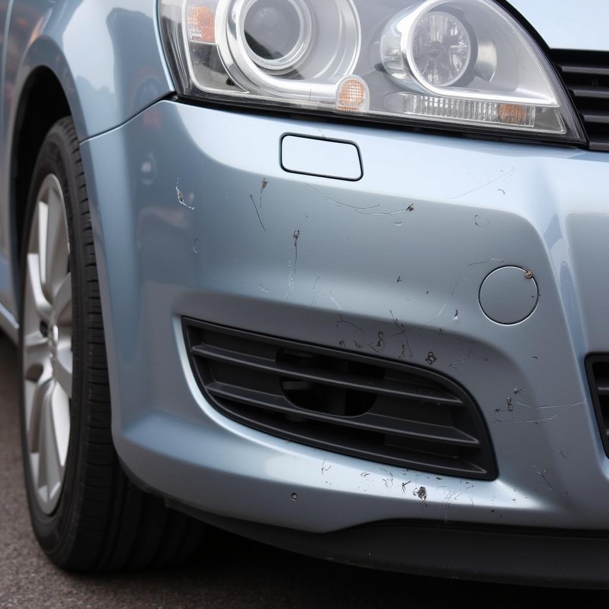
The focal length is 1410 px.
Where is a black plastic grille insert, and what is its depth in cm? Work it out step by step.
Position in the image: (341, 401)
Endpoints: (190, 354), (489, 447)
Size in the image = √((489 - 190)² + (447 - 354)²) = 313 px
Physical size ≈ 39.3 cm
Depth = focal length × physical size / size in the image = 1410 × 39.3 / 313 = 177.0 cm
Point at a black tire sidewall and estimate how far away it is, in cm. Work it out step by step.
Position in the image: (68, 500)
Endpoints: (58, 122), (58, 561)
Size in the image = 561 - 122 = 439 px
Physical size ≈ 64.8 cm
Depth = focal length × physical size / size in the image = 1410 × 64.8 / 439 = 208.1 cm
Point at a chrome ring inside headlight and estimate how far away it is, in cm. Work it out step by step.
Position in the image: (441, 48)
Endpoints: (435, 10), (448, 85)
Size in the image = √((448 - 435)² + (85 - 10)²) = 76 px
Physical size ≈ 9.6 cm
Depth = focal length × physical size / size in the image = 1410 × 9.6 / 76 = 178.1 cm
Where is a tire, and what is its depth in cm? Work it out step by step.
Position in the image: (77, 389)
Endpoints: (50, 130), (107, 568)
Size in the image = √((107 - 50)² + (568 - 130)²) = 442 px
Physical size ≈ 66.4 cm
Depth = focal length × physical size / size in the image = 1410 × 66.4 / 442 = 211.8 cm
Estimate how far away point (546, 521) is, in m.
1.727
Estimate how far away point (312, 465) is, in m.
1.753
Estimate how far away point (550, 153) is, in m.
1.725
